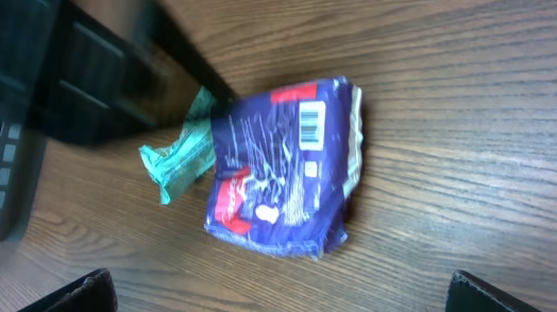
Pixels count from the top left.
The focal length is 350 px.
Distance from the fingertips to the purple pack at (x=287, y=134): 17 cm.
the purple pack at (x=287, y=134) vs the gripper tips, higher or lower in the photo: Higher.
